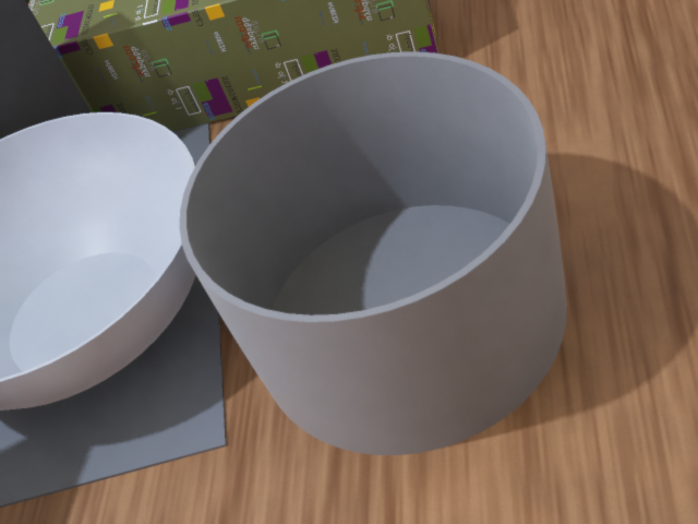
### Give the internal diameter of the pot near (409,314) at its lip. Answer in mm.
148 millimetres

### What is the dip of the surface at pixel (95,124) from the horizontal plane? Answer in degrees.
85°

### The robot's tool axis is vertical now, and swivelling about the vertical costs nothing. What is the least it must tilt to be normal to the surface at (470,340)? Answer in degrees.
89°

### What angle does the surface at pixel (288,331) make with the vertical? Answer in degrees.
0°

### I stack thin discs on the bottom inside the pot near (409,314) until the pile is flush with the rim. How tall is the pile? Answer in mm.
96 millimetres

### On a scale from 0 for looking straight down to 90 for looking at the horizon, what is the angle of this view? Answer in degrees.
44°

